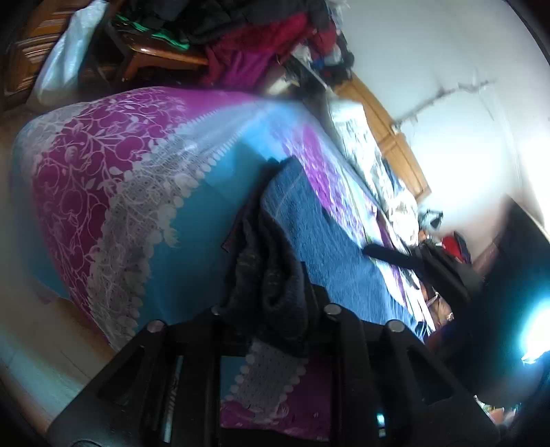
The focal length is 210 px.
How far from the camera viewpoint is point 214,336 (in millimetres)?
71

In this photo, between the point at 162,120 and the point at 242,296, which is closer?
the point at 242,296

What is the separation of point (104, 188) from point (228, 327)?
9.8 centimetres

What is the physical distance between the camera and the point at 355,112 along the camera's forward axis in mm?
1306

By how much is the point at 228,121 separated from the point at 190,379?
22.9 cm

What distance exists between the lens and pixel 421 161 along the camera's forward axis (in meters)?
1.712

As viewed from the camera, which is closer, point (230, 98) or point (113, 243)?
point (113, 243)

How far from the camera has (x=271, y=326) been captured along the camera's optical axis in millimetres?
83

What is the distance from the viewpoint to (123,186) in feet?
0.310

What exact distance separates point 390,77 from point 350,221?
6.353 ft

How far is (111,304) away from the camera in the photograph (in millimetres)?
91

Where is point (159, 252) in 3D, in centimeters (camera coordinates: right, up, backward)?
(-5.7, -1.5, -9.7)

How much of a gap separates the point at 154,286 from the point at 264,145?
0.210m

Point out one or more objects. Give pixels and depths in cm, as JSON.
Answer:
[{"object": "bed", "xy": [192, 240], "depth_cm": 11.1}]

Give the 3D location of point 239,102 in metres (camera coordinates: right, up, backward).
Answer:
(-0.053, 0.191, -0.300)

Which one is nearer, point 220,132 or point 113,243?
point 113,243

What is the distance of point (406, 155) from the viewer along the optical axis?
172.8cm

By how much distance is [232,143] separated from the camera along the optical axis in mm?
187
